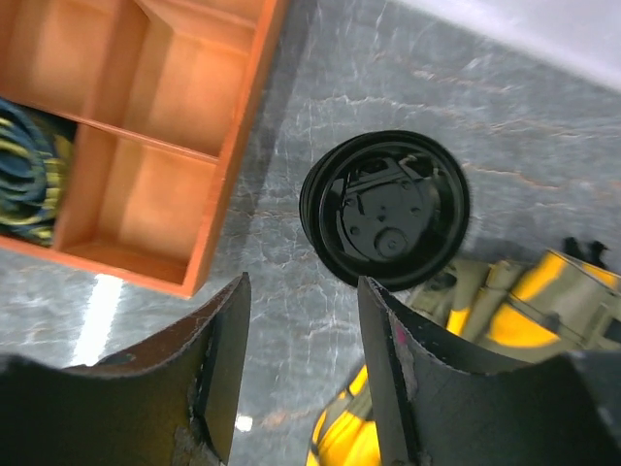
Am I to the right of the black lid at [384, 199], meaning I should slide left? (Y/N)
N
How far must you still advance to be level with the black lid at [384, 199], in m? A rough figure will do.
roughly 0.08m
